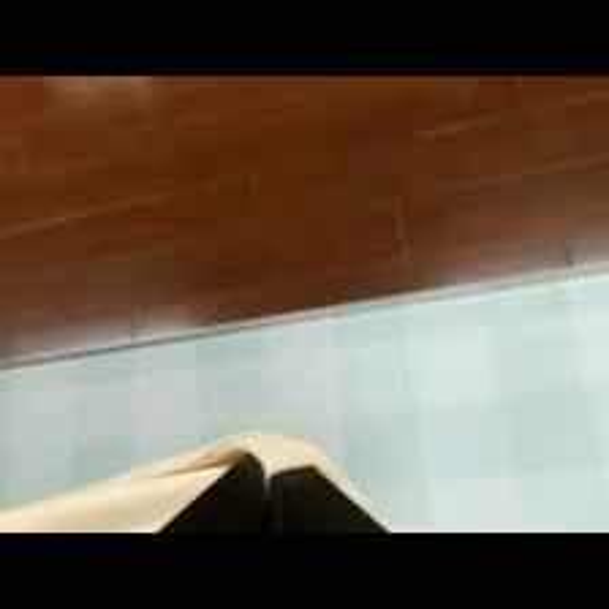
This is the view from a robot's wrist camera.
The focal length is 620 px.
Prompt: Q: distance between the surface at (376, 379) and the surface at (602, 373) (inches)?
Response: 4.3 in

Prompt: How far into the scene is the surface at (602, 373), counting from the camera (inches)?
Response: 12.1 in

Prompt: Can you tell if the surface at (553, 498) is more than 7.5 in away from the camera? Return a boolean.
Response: True

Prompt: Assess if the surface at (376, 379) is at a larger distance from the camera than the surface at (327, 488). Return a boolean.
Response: True

